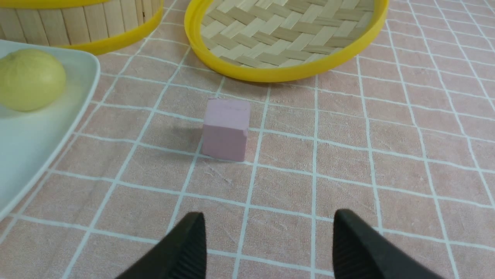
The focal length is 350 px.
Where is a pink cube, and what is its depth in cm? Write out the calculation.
Pixel: (226, 124)
Opposite edges: (221, 159), (229, 100)
Span in the image = √((229 − 221)² + (159 − 100)²) = 60 px
Physical span ≈ 4.8 cm
Distance = focal length × physical span ÷ span in the image = 350 × 4.8 ÷ 60 = 28.0 cm
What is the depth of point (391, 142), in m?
0.318
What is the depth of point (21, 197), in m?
0.218
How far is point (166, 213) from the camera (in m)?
0.243
